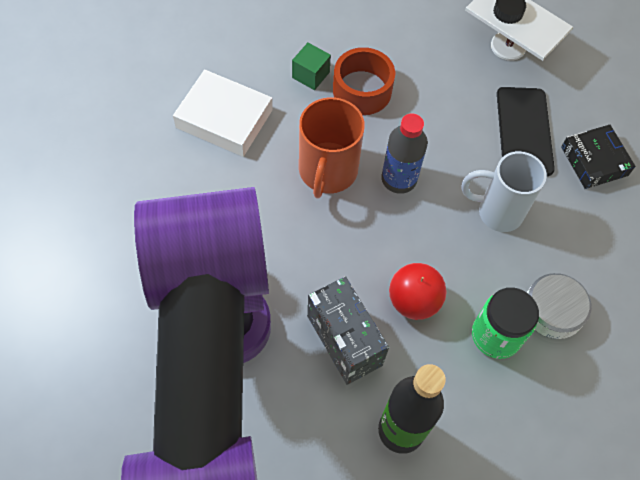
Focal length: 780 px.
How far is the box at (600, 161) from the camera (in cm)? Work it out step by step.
Physical size ≈ 8.2 cm
Opposite edges: (584, 132), (611, 180)
Size in pixels = √((611 - 584)² + (180 - 132)²) = 55 px
Distance from the camera = focal length · physical size / size in pixels = 780 · 8.2 / 55 = 116.3 cm
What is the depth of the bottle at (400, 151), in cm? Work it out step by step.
Physical size ≈ 5.2 cm
Opposite edges: (387, 148), (423, 158)
Size in pixels = √((423 - 387)² + (158 - 148)²) = 37 px
Distance from the camera = focal length · physical size / size in pixels = 780 · 5.2 / 37 = 109.6 cm
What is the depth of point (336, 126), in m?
1.14
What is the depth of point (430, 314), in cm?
101.9
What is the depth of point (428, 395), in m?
0.79
